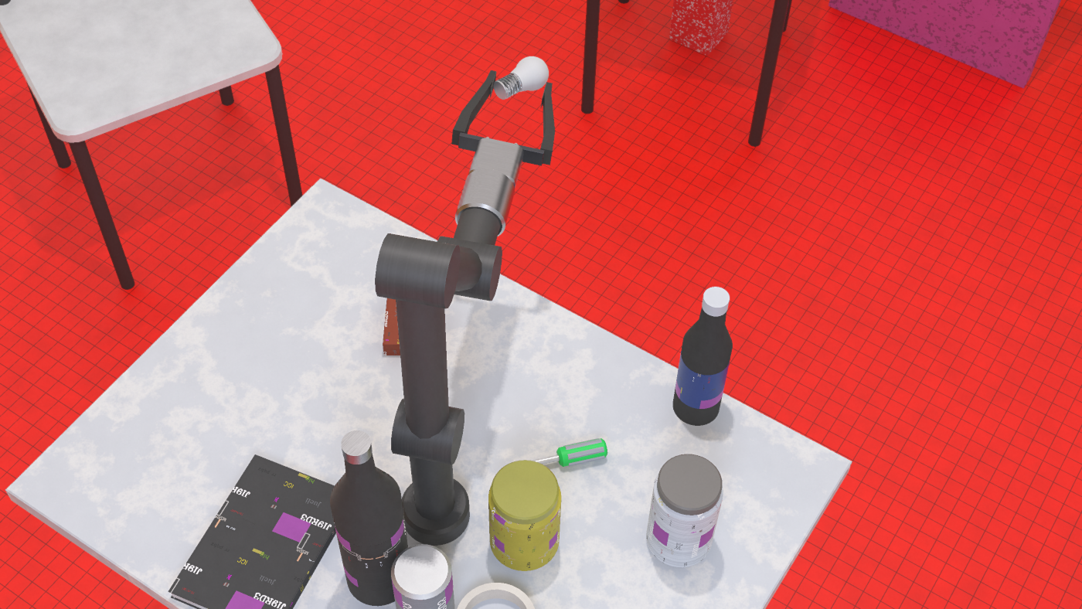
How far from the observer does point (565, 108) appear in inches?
126.11

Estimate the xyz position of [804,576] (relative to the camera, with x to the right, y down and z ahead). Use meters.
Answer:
(0.468, 0.483, 2.523)

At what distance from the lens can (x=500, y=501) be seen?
1.59 meters

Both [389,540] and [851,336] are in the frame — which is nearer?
[389,540]

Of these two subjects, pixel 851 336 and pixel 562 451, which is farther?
pixel 851 336

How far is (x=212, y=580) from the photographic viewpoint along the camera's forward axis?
164.7 cm

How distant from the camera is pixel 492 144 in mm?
1667

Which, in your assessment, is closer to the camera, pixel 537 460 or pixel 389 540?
pixel 389 540

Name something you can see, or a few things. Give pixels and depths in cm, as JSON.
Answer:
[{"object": "jar", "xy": [684, 510], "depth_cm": 157.4}, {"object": "bottle", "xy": [704, 362], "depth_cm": 169.0}]

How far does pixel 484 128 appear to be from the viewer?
10.376 feet

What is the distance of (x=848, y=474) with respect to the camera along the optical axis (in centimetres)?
264.9

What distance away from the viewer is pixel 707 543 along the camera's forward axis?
165.4cm

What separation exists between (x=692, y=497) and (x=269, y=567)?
0.50 m

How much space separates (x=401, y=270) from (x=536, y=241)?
65.08 inches

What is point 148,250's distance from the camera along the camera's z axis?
9.657 feet

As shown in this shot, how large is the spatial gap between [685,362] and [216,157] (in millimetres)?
1689

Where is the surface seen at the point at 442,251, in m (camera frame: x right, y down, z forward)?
(-0.092, -0.050, 1.331)

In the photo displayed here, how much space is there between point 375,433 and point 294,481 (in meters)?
0.12
